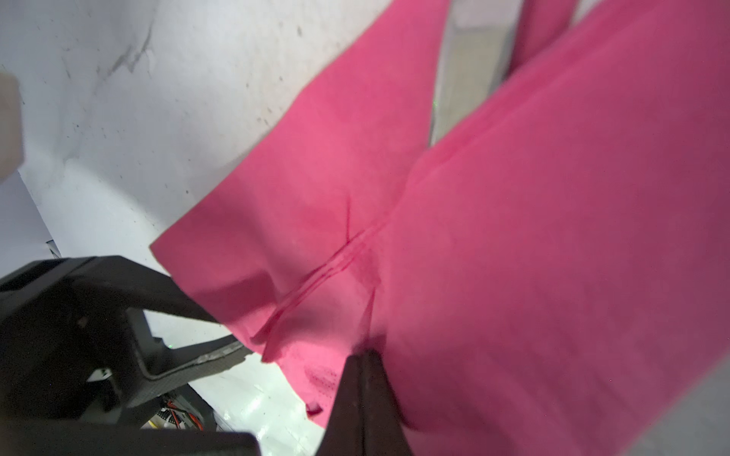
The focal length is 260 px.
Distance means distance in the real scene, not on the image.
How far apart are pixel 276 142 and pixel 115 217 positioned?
0.197 meters

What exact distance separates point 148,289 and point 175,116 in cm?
6.8

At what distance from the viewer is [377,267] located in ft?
0.243

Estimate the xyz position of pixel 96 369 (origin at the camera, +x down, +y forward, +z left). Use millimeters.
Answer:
(62, 114, 118)

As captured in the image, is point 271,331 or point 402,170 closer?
point 402,170

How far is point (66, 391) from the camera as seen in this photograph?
0.104 m

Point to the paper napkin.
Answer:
(553, 236)

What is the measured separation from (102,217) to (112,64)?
0.148 m

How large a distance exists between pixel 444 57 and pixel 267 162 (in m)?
0.057

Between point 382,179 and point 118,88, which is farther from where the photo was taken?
point 118,88

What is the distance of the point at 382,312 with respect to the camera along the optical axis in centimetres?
7.9

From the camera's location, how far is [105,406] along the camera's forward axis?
0.113 meters

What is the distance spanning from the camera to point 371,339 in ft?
0.283

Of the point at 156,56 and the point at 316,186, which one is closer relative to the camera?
the point at 316,186

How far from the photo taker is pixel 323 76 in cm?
6.1

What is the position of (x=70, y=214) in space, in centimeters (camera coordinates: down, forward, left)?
(-0.5, 26.0, 29.5)

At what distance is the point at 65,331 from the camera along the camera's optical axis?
9.9 cm

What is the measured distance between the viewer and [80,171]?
0.195 meters
